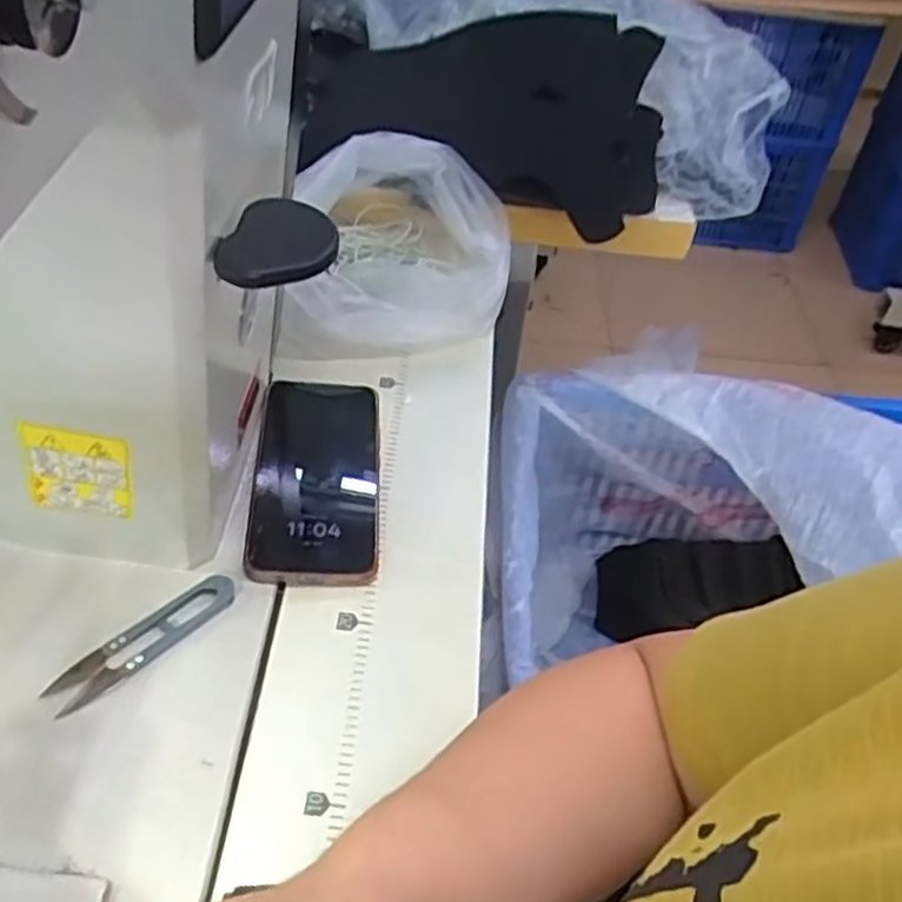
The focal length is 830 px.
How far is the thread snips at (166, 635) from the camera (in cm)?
42.4
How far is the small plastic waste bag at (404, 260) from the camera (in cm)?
63.1
